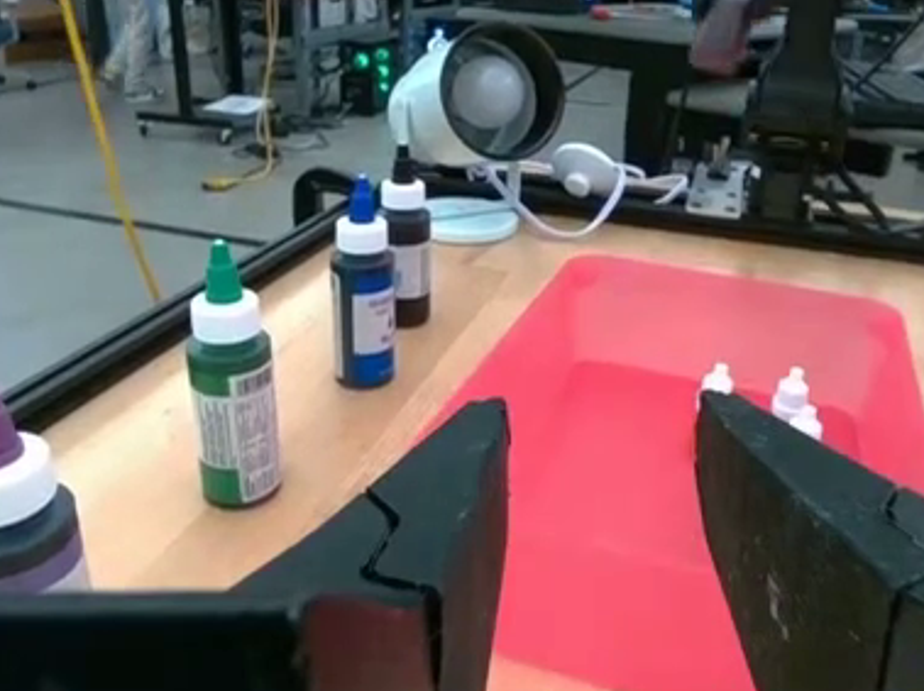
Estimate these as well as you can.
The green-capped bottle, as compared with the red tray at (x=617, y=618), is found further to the left in the image.
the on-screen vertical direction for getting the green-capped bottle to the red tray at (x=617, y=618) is down
